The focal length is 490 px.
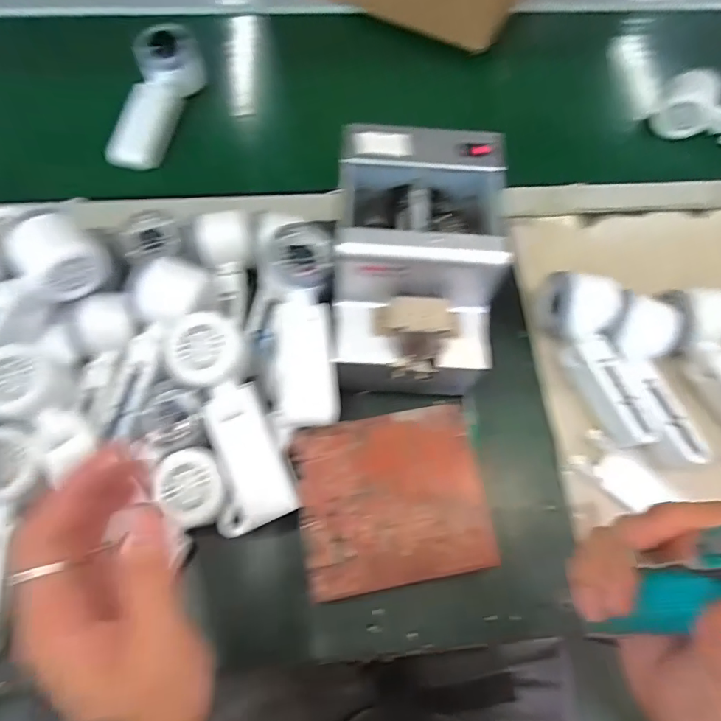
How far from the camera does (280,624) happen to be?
0.423 metres

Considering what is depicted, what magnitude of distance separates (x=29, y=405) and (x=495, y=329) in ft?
1.330

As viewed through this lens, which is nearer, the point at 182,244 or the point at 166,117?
the point at 182,244

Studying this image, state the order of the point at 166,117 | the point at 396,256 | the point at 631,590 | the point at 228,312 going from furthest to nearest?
the point at 166,117 > the point at 228,312 > the point at 396,256 > the point at 631,590

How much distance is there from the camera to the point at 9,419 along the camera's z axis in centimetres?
36.6

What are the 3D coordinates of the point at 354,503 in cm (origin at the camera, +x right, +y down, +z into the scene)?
(-0.4, 11.2, 38.2)

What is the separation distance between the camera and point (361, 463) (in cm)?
39.1

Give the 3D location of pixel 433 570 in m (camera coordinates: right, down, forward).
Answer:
(0.056, 0.161, 0.375)

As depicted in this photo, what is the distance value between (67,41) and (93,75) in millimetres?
54

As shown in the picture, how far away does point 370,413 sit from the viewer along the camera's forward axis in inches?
18.09

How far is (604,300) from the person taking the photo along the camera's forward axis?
17.52 inches

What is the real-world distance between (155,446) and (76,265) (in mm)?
160

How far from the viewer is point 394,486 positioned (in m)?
0.389

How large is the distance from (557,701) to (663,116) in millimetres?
676

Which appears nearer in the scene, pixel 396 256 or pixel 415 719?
pixel 396 256

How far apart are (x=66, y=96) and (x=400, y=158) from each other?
73.6 cm

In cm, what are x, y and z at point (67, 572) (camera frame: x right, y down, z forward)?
(-13.1, 9.5, 21.9)

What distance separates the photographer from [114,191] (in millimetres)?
852

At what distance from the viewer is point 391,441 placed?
398mm

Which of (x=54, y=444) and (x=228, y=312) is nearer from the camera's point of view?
(x=54, y=444)

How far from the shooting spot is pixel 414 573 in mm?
373

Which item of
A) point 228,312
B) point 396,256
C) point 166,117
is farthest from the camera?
point 166,117

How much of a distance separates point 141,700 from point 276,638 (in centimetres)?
23.1
